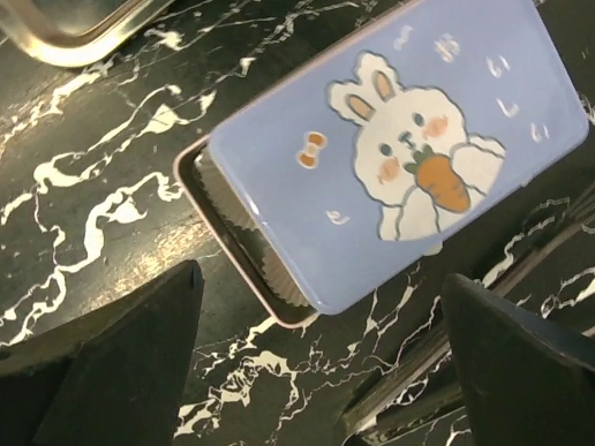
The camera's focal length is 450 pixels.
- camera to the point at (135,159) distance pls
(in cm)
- Approx. 28.6 cm.
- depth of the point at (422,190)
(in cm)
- Approx. 24.2 cm.
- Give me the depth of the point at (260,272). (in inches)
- Approx. 11.7 in.
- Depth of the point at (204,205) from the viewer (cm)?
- Approx. 28.6 cm.
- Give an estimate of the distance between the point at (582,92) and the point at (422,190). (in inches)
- Approx. 6.2 in.
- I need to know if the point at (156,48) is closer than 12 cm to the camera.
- No.
